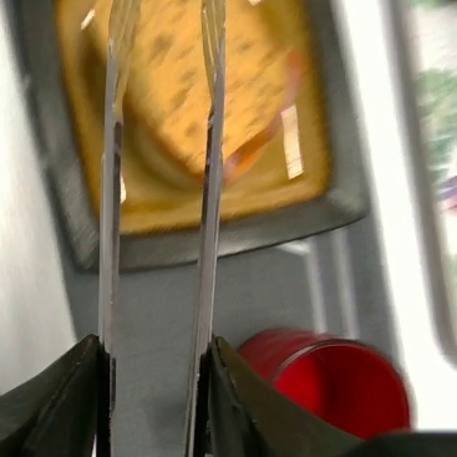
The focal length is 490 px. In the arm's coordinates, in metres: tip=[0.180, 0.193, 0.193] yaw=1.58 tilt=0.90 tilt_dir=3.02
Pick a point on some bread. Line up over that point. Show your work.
Bread: pixel (270, 91)
Going straight down, the gripper lands at: (124, 319)
Gap right in the image ≈ 0.094 m
Gap up in the image ≈ 0.150 m
Image right, in the arm's axes = (cos(yaw), sin(yaw)) = (cos(1.58), sin(1.58)) = (-0.009, 1.000)
Image up, in the arm's axes = (-sin(yaw), cos(yaw)) = (-1.000, -0.009)
Move = gap right × image right + gap up × image up = 0.094 × (-0.009, 1.000) + 0.150 × (-1.000, -0.009) = (-0.151, 0.093) m
Target = tip + move = (0.180, 0.193) + (-0.151, 0.093) = (0.029, 0.286) m
Length of the move = √((-0.151)² + 0.093²) = 0.177 m
Already lined up (within 0.02 m)? 0.177 ≥ 0.02, so no
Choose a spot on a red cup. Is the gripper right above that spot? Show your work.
Red cup: pixel (338, 379)
Going straight down, the gripper lands at: (124, 319)
Gap right in the image ≈ 0.138 m
Gap up in the image ≈ -0.038 m
Image right, in the arm's axes = (cos(yaw), sin(yaw)) = (cos(1.58), sin(1.58)) = (-0.009, 1.000)
Image up, in the arm's axes = (-sin(yaw), cos(yaw)) = (-1.000, -0.009)
Move = gap right × image right + gap up × image up = 0.138 × (-0.009, 1.000) + (-0.038) × (-1.000, -0.009) = (0.037, 0.138) m
Target = tip + move = (0.180, 0.193) + (0.037, 0.138) = (0.217, 0.331) m
Length of the move = √(0.037² + 0.138²) = 0.143 m
Lined up (within 0.02 m)? 0.143 ≥ 0.02, so no
